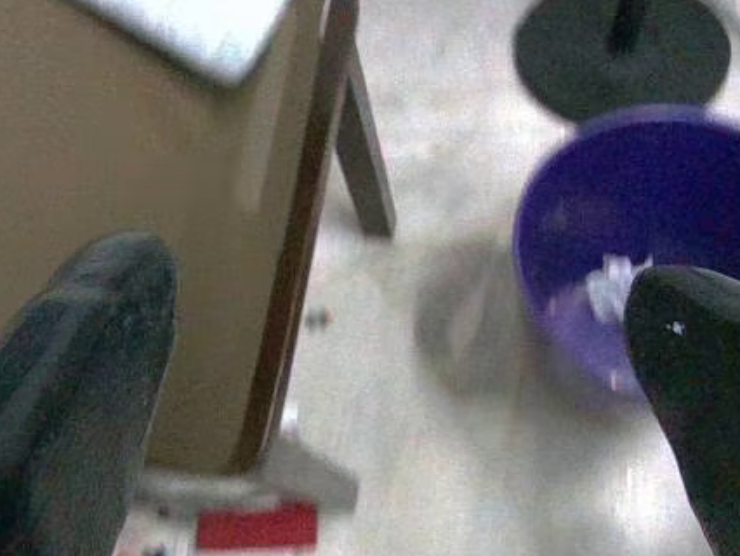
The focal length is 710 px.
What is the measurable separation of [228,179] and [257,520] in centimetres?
57.1

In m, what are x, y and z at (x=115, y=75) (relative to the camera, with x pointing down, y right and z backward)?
(-0.074, -0.093, -0.252)

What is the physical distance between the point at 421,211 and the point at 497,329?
7.37 inches

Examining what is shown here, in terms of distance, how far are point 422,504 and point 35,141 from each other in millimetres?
676

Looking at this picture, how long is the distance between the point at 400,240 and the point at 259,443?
1.733 feet

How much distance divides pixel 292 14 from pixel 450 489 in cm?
59.5

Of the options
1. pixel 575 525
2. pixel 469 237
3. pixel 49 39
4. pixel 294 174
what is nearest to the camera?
pixel 49 39

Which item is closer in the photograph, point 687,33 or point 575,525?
point 575,525

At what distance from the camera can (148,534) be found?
77.5 cm

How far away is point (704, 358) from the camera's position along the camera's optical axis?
84 millimetres

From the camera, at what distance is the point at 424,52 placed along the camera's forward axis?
1024 mm

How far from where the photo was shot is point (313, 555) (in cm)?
80.2

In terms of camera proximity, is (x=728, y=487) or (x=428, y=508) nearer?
(x=728, y=487)

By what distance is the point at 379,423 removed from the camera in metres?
0.847

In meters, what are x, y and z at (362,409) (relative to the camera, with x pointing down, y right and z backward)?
(0.156, -0.010, -0.855)

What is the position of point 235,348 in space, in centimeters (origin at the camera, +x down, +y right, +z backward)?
(3.2, -6.1, -32.4)

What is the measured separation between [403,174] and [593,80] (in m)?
0.292

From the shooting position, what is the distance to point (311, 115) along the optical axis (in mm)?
503

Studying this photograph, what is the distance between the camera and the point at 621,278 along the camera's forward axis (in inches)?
32.26

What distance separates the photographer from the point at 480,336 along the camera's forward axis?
873 mm

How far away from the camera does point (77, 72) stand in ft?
0.780

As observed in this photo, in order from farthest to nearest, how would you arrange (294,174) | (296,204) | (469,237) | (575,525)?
(469,237) > (575,525) > (296,204) > (294,174)

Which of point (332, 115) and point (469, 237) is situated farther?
point (469, 237)
